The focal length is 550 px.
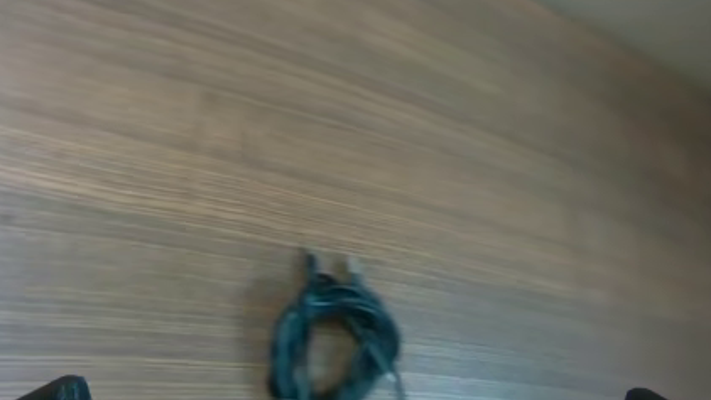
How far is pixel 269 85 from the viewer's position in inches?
16.24

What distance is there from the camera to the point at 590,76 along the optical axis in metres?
0.672

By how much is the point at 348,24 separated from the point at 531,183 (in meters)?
0.229

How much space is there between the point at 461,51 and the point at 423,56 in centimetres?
5.8

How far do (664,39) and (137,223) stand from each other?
0.750m

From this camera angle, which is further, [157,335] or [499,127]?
[499,127]

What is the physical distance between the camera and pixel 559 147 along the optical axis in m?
0.583

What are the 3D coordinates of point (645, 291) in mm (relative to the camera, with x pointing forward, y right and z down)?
(565, 305, 96)

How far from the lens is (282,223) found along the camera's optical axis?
37.4cm

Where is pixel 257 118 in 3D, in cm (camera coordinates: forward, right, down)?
(39.6, -7.0, -5.8)

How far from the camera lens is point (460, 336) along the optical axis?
415 mm

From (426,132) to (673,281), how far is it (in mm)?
348

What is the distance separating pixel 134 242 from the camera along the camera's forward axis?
31.8cm

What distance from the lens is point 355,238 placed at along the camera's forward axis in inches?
15.75

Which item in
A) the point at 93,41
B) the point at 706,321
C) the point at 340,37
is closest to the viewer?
the point at 93,41

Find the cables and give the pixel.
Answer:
[326,353]

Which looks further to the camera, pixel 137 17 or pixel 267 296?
pixel 137 17

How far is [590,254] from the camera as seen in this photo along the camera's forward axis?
53.9cm
